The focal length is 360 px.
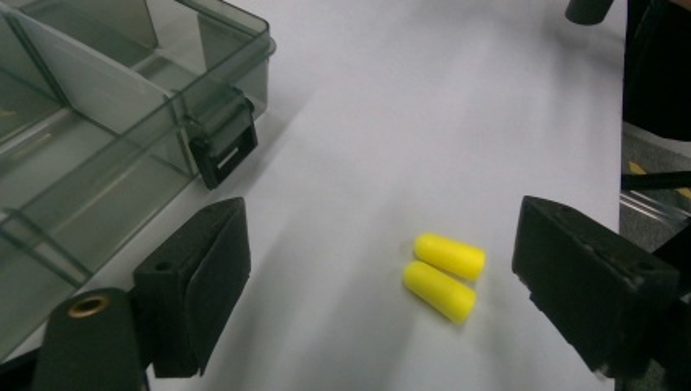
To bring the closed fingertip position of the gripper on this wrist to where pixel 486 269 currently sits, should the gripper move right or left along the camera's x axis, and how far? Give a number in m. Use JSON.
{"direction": "right", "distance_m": 0.046}

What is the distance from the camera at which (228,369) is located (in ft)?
0.340

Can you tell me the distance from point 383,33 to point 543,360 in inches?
7.41

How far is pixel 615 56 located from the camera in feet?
0.829

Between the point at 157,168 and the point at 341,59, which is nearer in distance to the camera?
the point at 157,168

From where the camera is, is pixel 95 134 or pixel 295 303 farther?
pixel 95 134

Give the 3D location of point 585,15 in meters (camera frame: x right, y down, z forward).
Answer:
(0.155, -0.117, 0.227)

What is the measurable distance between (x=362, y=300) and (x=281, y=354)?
1.25 inches

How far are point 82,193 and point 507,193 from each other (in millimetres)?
159

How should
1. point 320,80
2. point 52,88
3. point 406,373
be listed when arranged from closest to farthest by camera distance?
point 406,373
point 52,88
point 320,80

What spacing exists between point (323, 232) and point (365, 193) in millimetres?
26

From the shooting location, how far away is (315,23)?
20.9cm

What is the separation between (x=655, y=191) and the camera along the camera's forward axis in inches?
50.61

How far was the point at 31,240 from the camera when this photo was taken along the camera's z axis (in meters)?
0.081

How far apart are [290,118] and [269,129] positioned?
12mm

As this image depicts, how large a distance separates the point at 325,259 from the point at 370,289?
1.9 centimetres

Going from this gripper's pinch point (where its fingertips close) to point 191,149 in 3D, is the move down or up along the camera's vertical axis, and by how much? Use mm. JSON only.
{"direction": "up", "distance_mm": 23}

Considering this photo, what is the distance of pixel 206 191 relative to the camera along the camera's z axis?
0.135m

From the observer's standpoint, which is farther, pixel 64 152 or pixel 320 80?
pixel 320 80

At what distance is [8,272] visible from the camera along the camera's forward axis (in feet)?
0.261

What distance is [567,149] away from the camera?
187 millimetres

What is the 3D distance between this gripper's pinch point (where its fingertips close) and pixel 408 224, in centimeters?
3.4

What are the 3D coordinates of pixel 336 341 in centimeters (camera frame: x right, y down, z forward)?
(-0.3, 4.7, 11.3)

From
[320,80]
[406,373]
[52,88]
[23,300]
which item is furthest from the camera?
[320,80]

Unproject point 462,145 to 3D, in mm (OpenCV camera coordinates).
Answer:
(57, -25, 174)

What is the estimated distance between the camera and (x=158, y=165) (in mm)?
107

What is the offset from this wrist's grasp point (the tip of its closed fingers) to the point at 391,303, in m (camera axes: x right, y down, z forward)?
(0.007, 0.030, 0.010)
